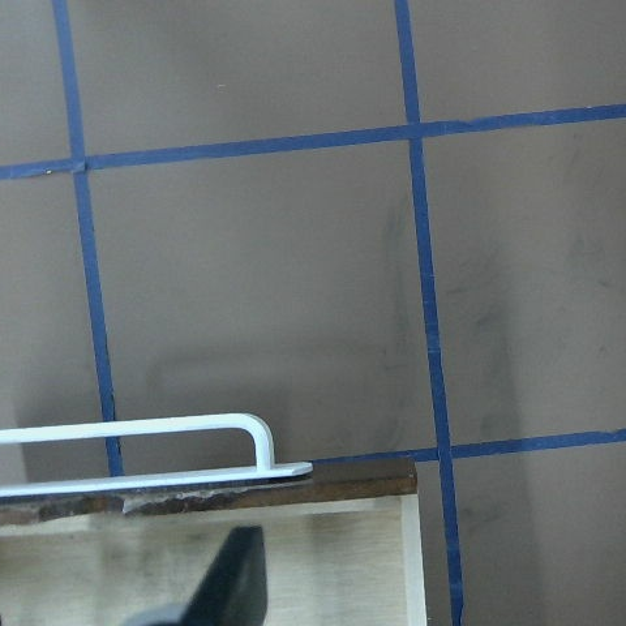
Sideways distance, fingertips to the handle at 264,468?

84 millimeters to the left

